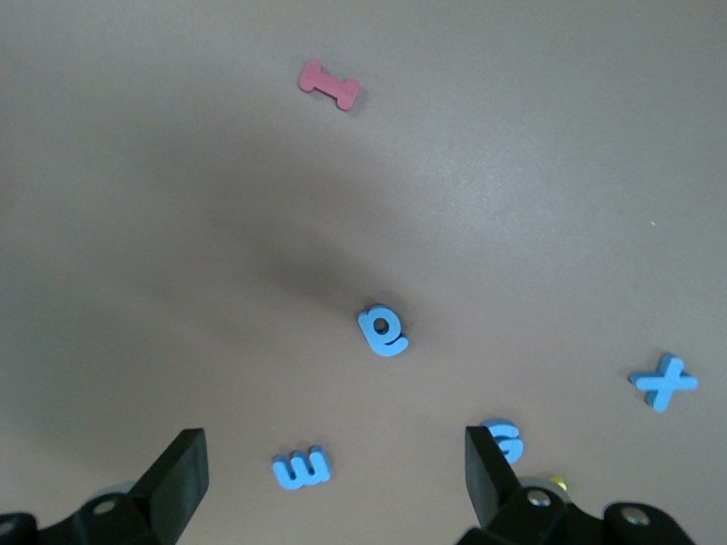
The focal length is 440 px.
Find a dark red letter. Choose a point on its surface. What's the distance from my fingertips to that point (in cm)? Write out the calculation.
Where the fingertips would meet: at (337, 434), depth ~ 16.4 cm
Dark red letter: at (327, 84), depth ~ 24.7 cm
Ahead = object depth - fingertip depth = 24.7 - 16.4 = 8.3 cm
Right of the fingertips ~ -1.1 cm
Down from the fingertips ~ -16.7 cm
Total distance = sqrt(ahead**2 + right**2 + down**2) = sqrt(8.3**2 + (-1.1)**2 + (-16.7)**2) = 18.7 cm
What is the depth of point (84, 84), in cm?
25.6
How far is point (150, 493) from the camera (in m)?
0.113
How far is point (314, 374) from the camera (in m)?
0.293
